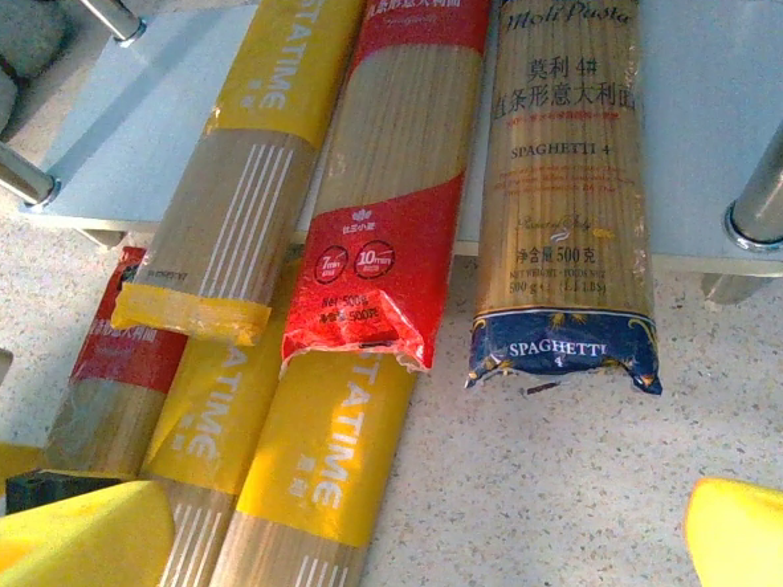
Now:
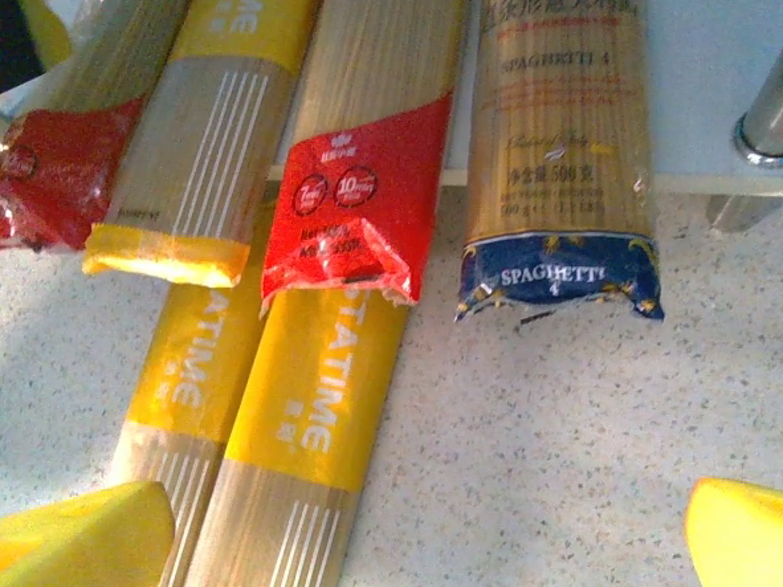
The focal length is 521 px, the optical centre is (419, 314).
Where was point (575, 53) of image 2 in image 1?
[579, 144]
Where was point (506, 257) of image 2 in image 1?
[514, 331]
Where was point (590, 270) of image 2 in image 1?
[592, 346]
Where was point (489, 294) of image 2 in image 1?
[498, 364]
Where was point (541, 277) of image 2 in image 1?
[546, 350]
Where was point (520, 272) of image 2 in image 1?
[527, 345]
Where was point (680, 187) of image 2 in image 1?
[676, 266]
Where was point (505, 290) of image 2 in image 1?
[512, 361]
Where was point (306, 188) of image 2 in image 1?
[328, 258]
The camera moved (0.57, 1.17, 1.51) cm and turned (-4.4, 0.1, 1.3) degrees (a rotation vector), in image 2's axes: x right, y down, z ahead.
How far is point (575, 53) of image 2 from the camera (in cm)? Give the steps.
Same point in image 1: (579, 144)
Lens distortion: small
Without the rotation = (579, 144) rotated by (4.4, -0.1, -1.3) degrees = (578, 95)
Disparity in y = 95 - 53 = 42 px
Pixels from centre = 95 - 314 = -219 px
Depth = (focal length · move down - pixels from centre · move ahead) / disparity = (521 · 1.17 - (-219) · 1.51) / 42 = (609.57 - (-330.69)) / 42 = 940.26 / 42 = 22.4 cm
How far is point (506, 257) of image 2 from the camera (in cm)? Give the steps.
Same point in image 1: (514, 331)
Lens distortion: small
Without the rotation = (514, 331) rotated by (4.4, -0.1, -1.3) degrees = (513, 289)
Disparity in y = 289 - 257 = 32 px
Pixels from centre = 289 - 314 = -25 px
Depth = (focal length · move down - pixels from centre · move ahead) / disparity = (521 · 1.17 - (-25) · 1.51) / 32 = (609.57 - (-37.75)) / 32 = 647.32 / 32 = 20.2 cm
